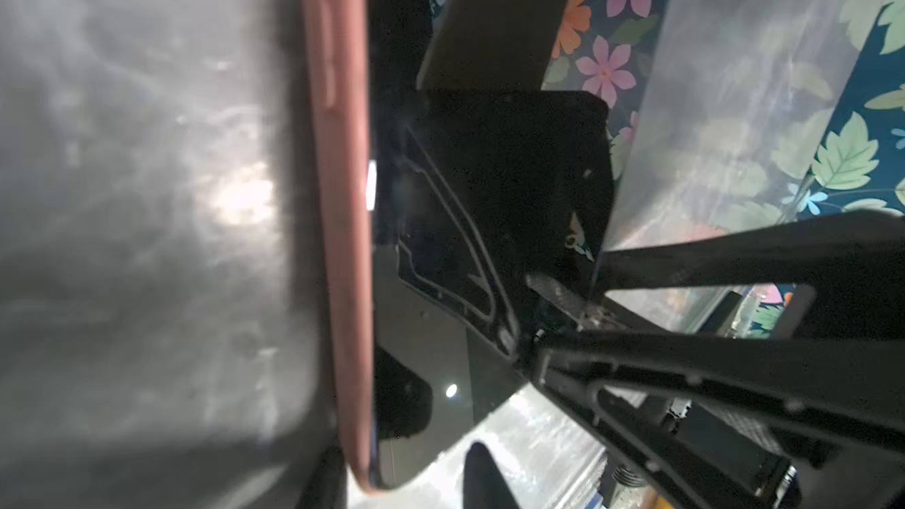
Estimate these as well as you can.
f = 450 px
the move, not forward, that aims the claw at the salmon-pink phone case located at (330, 82)?

left: 9 mm and up: 76 mm

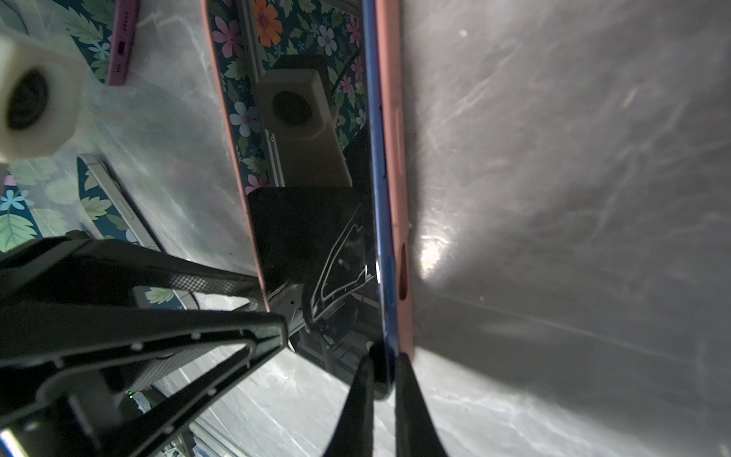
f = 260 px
the move, not forward, that aims the claw at the pink phone case located at (399, 198)?

right: 7 mm and up: 57 mm

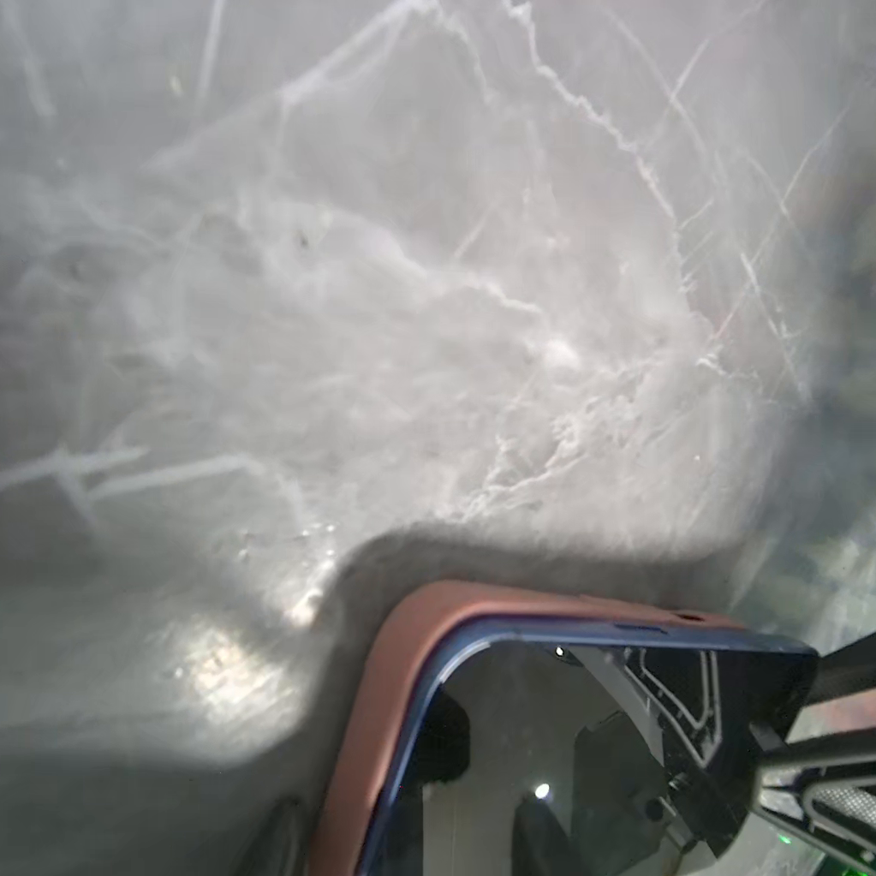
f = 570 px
the move, not forward, that aims the claw at the phone case located at (359, 737)?

left: 8 mm and up: 15 mm

